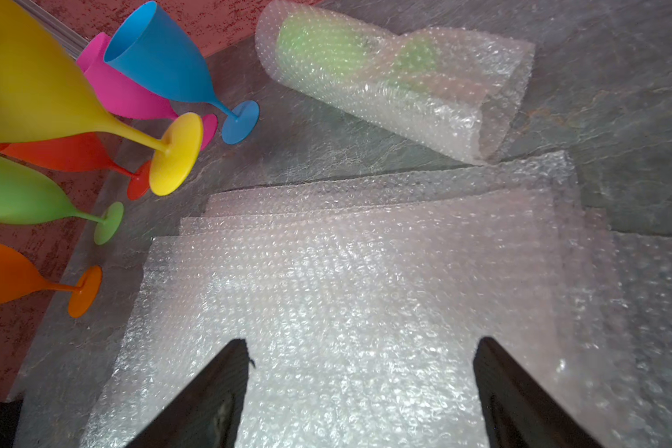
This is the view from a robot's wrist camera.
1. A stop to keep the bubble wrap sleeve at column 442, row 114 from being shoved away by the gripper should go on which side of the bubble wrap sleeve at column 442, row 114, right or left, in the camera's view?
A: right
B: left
A
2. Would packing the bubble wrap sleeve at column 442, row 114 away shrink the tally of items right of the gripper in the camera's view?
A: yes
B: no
A
